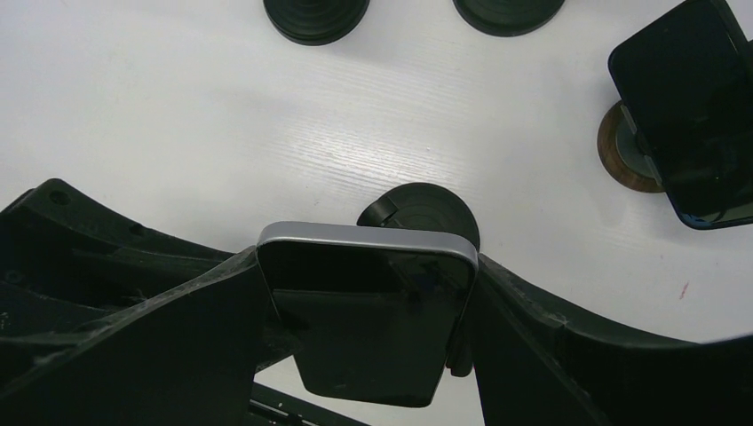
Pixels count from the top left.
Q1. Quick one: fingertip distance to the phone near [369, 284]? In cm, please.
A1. Estimated at 2.7 centimetres.

